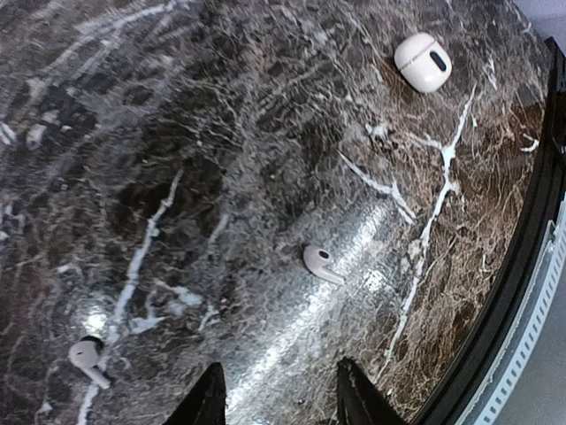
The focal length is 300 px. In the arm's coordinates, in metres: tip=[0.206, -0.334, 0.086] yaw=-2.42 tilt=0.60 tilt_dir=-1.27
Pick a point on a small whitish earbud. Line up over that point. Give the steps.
Small whitish earbud: at (315, 257)
Spot straight below the gripper: (246, 326)
Offset right in the image ≈ 0.039 m
Offset up in the image ≈ 0.039 m
Image right, in the arm's axes = (cos(yaw), sin(yaw)) = (cos(-2.42), sin(-2.42)) = (-0.751, -0.661)
Image up, in the arm's axes = (-sin(yaw), cos(yaw)) = (0.661, -0.751)
Move = offset right × image right + offset up × image up = 0.039 × (-0.751, -0.661) + 0.039 × (0.661, -0.751) = (-0.004, -0.055) m
New position = tip + move = (0.206, -0.334) + (-0.004, -0.055) = (0.202, -0.389) m
Distance to move = √((-0.004)² + (-0.055)²) = 0.055 m
Lined up already (within 0.02 m)? 0.055 ≥ 0.02, so no
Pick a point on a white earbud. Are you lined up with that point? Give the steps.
White earbud: at (83, 353)
Spot straight below the gripper: (246, 326)
Offset right in the image ≈ -0.092 m
Offset up in the image ≈ -0.014 m
Image right, in the arm's axes = (cos(yaw), sin(yaw)) = (cos(-2.42), sin(-2.42)) = (-0.751, -0.661)
Image up, in the arm's axes = (-sin(yaw), cos(yaw)) = (0.661, -0.751)
Move = offset right × image right + offset up × image up = -0.092 × (-0.751, -0.661) + (-0.014) × (0.661, -0.751) = (0.060, 0.071) m
New position = tip + move = (0.206, -0.334) + (0.060, 0.071) = (0.266, -0.263) m
Distance to move = √(0.060² + 0.071²) = 0.093 m
Lined up (within 0.02 m)? 0.093 ≥ 0.02, so no
